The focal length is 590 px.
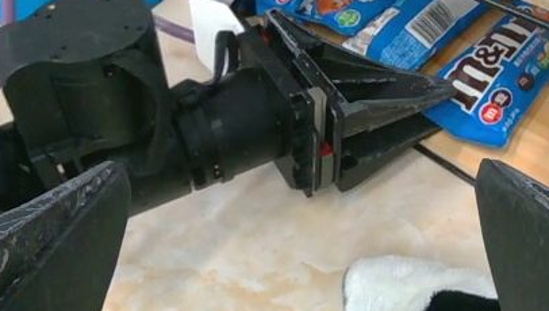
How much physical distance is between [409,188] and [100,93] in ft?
0.640

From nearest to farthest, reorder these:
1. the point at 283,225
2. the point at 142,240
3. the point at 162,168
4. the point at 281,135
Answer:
1. the point at 162,168
2. the point at 281,135
3. the point at 283,225
4. the point at 142,240

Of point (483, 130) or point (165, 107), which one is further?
point (483, 130)

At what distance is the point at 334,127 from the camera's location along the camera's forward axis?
1.004ft

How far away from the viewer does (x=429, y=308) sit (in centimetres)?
28.1

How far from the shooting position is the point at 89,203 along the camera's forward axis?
126 millimetres

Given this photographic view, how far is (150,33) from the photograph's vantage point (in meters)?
0.257

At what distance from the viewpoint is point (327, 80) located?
31.2 cm

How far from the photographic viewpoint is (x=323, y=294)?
344 millimetres

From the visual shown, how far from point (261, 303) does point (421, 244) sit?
99 millimetres

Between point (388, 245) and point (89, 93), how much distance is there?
189 mm

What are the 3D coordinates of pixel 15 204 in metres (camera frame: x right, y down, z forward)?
(-0.116, 0.021, 0.276)

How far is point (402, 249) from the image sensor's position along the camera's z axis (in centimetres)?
34.2

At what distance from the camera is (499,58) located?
0.346 m

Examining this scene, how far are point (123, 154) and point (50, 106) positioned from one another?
0.044 m

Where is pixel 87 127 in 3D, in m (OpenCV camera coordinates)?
(-0.084, -0.013, 0.271)

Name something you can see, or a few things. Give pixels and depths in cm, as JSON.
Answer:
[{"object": "floor", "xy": [285, 253], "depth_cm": 36.5}]

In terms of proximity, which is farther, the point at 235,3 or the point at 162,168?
the point at 235,3
